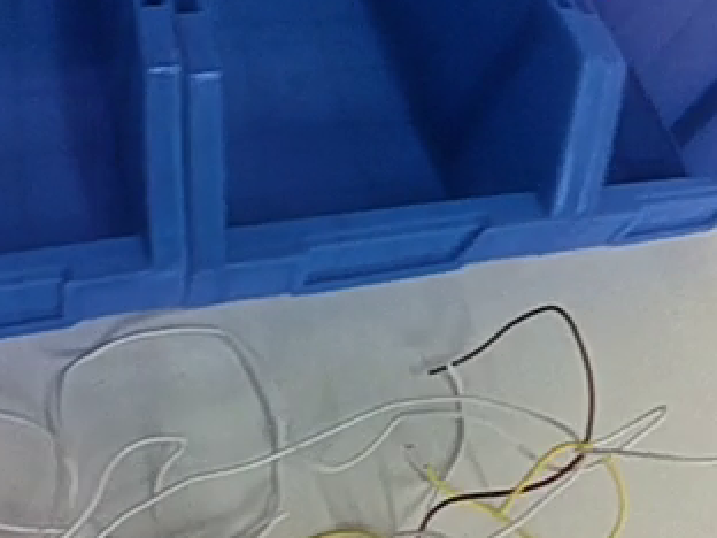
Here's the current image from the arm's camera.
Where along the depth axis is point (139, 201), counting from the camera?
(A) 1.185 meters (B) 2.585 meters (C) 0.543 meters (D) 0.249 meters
D
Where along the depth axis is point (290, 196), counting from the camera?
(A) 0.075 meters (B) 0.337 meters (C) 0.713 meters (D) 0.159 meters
B
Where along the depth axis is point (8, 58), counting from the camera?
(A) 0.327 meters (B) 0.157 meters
A
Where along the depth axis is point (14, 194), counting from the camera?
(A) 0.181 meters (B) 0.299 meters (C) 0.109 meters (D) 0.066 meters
B
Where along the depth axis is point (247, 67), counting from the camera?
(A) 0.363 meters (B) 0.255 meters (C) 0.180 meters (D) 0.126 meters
A
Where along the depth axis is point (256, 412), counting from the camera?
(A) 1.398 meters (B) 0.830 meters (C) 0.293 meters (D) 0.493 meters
C
